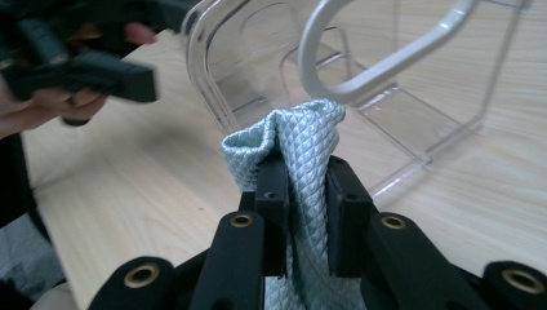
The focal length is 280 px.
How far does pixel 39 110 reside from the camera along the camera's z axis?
0.742 feet

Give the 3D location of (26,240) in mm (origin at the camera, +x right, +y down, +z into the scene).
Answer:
(-1109, 387, 1253)

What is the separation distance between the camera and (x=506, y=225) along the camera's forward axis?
0.489ft

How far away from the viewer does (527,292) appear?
0.049 m

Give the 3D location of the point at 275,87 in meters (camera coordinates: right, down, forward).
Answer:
(0.002, -0.072, 0.298)

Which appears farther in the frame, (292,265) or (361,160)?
(361,160)

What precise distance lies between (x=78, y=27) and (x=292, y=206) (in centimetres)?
21.2

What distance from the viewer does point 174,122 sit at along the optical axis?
31.4 cm

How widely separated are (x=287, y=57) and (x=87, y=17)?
0.200 m

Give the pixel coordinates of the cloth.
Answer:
(303, 129)

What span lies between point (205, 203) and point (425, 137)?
17.2cm

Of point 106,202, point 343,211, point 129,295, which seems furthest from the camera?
point 106,202

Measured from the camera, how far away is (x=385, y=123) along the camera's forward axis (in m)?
0.220

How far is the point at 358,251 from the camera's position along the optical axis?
0.074 meters

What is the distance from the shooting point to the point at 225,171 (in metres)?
0.240

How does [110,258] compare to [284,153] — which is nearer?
[284,153]

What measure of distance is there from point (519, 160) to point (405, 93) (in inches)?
3.68

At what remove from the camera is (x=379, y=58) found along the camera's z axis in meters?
0.275
